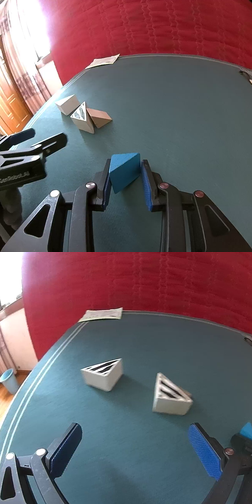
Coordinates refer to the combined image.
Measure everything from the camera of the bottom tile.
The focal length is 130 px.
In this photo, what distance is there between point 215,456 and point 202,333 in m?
0.370

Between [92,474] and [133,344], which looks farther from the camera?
[133,344]

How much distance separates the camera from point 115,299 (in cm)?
46.2

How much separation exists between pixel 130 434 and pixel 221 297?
60.0 cm

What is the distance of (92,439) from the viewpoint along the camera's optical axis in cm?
13.5

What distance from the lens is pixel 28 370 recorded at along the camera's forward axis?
1.363 meters

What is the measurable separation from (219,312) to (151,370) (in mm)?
483

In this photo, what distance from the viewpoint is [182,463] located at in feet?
0.355

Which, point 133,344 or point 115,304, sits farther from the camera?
point 115,304

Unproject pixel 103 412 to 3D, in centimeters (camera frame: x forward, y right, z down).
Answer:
(16.1, -2.9, 4.4)

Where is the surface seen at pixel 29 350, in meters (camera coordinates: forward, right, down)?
(1.169, -1.107, -0.324)

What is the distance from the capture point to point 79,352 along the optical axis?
26.7 cm

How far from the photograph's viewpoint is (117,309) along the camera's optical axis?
18.20 inches

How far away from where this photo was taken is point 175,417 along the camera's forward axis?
15.1 cm

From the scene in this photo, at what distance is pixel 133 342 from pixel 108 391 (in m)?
0.145

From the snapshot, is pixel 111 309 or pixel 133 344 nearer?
pixel 133 344

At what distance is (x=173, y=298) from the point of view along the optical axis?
1.389 ft

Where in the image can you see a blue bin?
(8, 381)

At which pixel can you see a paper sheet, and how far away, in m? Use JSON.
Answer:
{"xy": [102, 314], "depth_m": 0.428}
